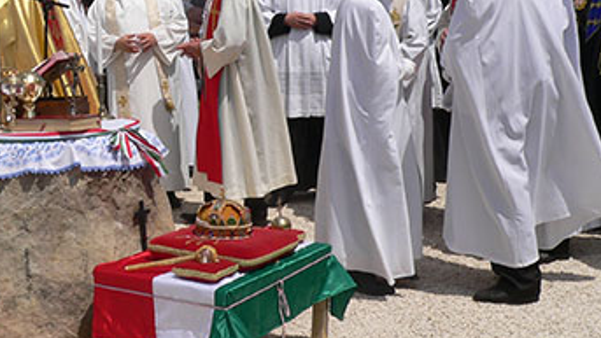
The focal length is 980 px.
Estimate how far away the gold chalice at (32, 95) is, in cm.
485.5
